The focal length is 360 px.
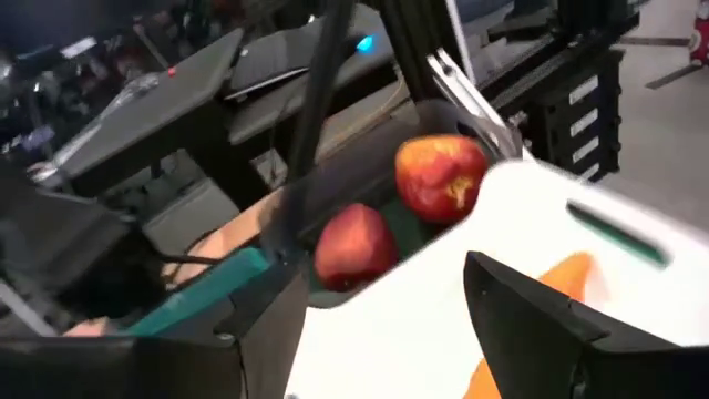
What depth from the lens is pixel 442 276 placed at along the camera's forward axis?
0.22m

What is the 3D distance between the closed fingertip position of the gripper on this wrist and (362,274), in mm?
152

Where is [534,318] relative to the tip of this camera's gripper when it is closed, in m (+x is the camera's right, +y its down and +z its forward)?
(0.025, 0.004, -0.039)

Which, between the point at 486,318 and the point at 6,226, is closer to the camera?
the point at 486,318

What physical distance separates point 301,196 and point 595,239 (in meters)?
0.23

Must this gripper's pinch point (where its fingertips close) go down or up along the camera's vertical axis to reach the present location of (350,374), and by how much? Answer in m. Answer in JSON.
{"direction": "down", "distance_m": 0.072}

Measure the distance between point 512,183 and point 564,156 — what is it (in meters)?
0.28

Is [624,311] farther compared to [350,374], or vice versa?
[350,374]

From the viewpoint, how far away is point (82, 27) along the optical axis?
1.872 feet

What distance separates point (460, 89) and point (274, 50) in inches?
23.90

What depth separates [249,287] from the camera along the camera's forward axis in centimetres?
7.8

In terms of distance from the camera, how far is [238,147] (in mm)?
602

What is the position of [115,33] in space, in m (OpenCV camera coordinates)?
(-0.431, -0.302, 0.631)

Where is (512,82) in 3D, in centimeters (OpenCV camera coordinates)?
(19.0, -14.9, 43.9)

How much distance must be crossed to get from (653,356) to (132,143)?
67.2 cm

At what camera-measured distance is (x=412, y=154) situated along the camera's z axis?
0.30 meters

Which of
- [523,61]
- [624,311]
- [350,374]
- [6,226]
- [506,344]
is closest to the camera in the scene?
[506,344]

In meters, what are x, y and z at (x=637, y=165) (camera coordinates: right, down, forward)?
(1.064, -0.143, 1.349)

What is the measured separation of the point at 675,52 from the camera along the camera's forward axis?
1.70 metres

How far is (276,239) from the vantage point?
302 millimetres

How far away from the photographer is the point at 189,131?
0.58 metres

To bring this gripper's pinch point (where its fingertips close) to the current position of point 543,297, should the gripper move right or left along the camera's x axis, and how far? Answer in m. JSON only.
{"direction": "right", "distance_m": 0.028}

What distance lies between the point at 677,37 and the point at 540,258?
2333mm

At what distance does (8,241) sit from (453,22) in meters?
0.40

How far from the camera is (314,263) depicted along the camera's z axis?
282mm

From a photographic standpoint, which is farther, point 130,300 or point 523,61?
point 523,61

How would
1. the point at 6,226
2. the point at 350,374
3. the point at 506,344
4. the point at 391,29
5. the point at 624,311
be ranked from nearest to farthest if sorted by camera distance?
the point at 506,344 < the point at 624,311 < the point at 350,374 < the point at 6,226 < the point at 391,29
